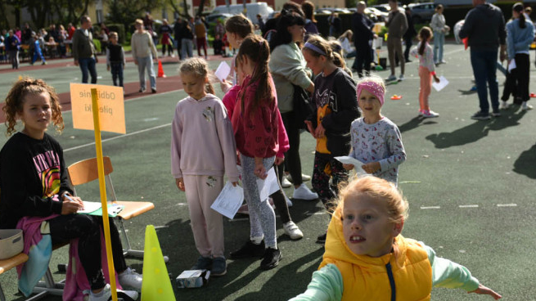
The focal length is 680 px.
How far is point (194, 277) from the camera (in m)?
6.25
